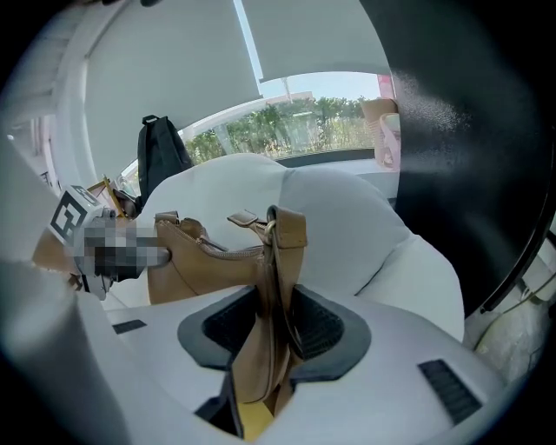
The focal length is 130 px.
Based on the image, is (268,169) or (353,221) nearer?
(353,221)

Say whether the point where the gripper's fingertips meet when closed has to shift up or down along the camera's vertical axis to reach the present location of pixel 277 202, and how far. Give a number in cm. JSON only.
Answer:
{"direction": "up", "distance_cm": 8.7}

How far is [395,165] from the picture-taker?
0.328m

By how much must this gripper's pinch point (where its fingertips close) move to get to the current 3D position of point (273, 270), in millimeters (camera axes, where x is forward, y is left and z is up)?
(-12, -4, 14)

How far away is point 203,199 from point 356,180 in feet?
1.086

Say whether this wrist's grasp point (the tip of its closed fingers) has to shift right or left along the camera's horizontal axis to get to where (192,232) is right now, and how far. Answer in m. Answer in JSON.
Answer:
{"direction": "left", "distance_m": 0.121}

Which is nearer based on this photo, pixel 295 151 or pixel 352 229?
pixel 352 229

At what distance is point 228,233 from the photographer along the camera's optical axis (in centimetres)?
26.0

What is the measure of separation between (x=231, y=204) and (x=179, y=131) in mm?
668

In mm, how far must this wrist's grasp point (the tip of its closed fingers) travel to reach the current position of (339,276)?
135

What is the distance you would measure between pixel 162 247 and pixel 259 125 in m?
0.728

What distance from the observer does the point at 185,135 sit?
2.009 ft

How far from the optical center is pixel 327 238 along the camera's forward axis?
0.198 m

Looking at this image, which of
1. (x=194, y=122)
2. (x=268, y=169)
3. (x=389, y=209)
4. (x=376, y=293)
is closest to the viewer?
(x=376, y=293)

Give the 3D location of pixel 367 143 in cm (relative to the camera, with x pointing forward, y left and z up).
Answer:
(57.9, -49.8, 41.1)

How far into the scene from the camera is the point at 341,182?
0.215m

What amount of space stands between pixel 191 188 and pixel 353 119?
81.5 cm

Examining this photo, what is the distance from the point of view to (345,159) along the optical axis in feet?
1.924

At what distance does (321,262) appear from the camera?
19.3 cm

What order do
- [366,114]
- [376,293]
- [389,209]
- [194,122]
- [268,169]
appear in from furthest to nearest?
[194,122], [366,114], [268,169], [389,209], [376,293]

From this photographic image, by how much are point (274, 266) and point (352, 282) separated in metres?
0.161

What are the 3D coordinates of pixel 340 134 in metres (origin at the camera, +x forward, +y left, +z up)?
(0.594, -0.342, 0.454)

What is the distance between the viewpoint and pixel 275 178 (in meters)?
0.272

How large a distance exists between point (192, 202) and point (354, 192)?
14.07 inches

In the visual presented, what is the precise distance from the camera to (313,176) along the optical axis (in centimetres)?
24.0

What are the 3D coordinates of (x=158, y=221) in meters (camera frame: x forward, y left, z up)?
(0.157, 0.179, -0.004)

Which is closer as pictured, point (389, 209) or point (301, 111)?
point (389, 209)
